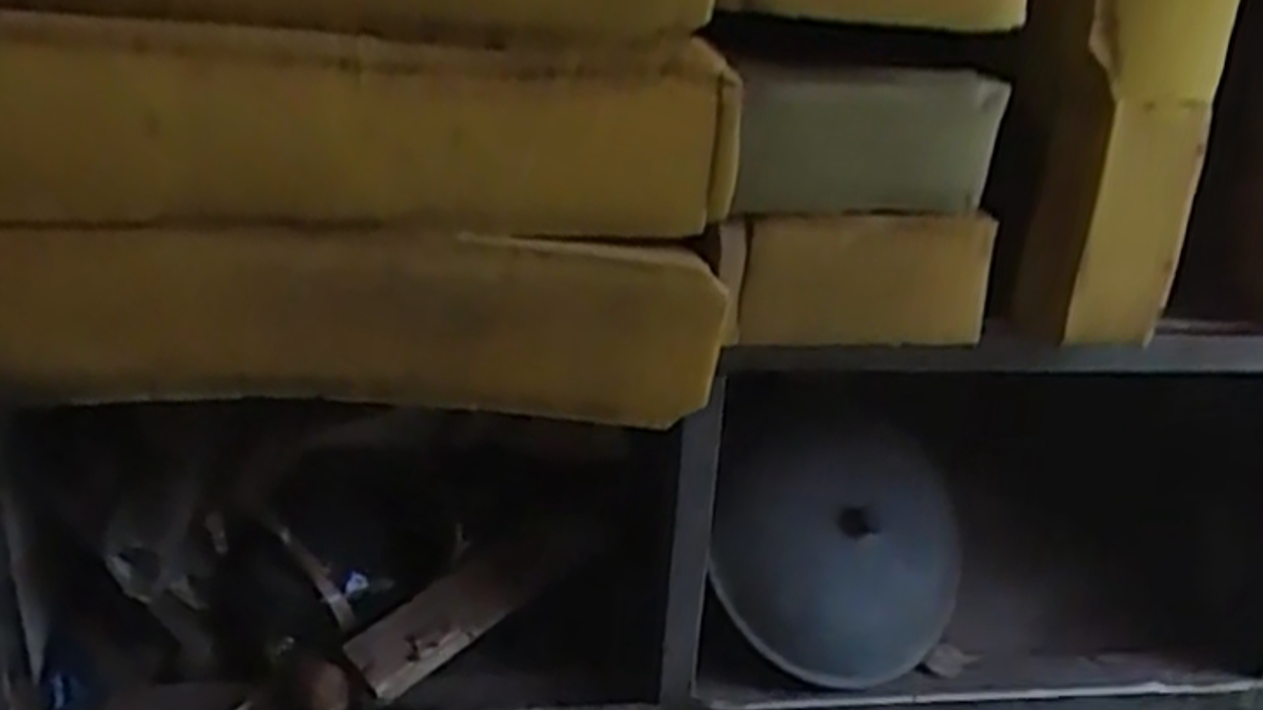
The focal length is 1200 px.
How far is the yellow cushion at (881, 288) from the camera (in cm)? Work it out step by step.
Opposite edges: (742, 281), (988, 277)
Physical span ≈ 18.0 cm
Span in pixels = √((988 - 742)² + (281 - 277)²) = 246 px
Distance from the camera = focal length · physical span / span in pixels = 1200 · 18.0 / 246 = 87.8 cm
